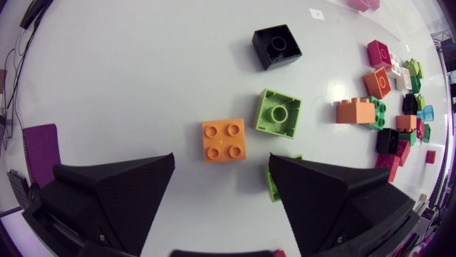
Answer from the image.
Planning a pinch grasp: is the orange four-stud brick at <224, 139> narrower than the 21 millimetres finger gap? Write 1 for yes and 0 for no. 0
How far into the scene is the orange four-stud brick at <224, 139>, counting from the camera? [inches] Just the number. 4.6
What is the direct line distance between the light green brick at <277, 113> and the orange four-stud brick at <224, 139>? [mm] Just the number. 47
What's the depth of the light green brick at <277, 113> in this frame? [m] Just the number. 0.122
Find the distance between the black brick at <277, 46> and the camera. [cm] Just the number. 12.4
